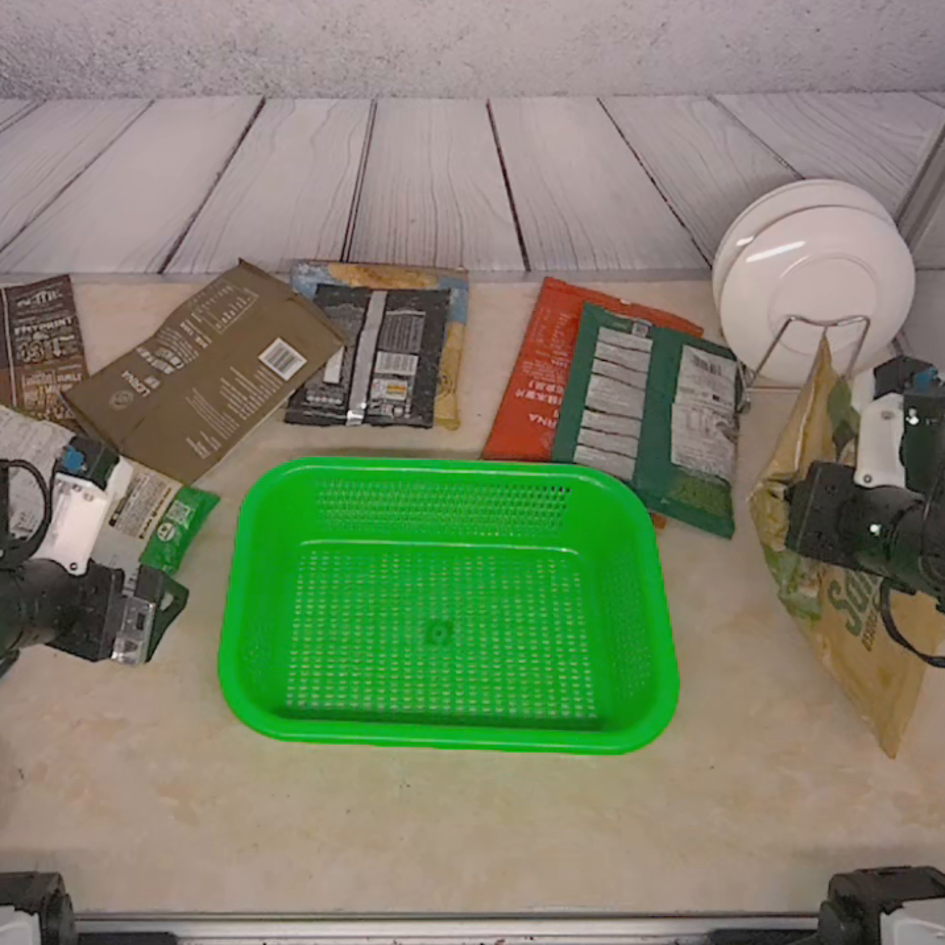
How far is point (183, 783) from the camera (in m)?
0.853
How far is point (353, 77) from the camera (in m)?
1.059
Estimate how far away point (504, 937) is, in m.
0.777
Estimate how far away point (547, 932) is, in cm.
77.6
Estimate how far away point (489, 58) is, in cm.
104.1
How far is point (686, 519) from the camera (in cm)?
100.0
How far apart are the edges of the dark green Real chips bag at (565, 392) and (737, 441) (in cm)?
18.8
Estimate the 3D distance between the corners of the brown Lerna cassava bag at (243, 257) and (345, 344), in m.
0.186
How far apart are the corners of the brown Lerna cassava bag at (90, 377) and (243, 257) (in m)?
0.230
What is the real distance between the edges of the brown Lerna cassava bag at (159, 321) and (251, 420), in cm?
16.5
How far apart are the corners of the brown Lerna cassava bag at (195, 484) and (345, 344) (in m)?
0.224
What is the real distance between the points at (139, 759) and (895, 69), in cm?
102.0
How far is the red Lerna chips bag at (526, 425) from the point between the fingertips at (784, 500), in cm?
34.9
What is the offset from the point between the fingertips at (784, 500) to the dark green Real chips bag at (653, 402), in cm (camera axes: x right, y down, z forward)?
-0.5, -5.8, 32.3
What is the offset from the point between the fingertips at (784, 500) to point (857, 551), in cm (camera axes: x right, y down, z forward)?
-0.8, 1.4, -12.6
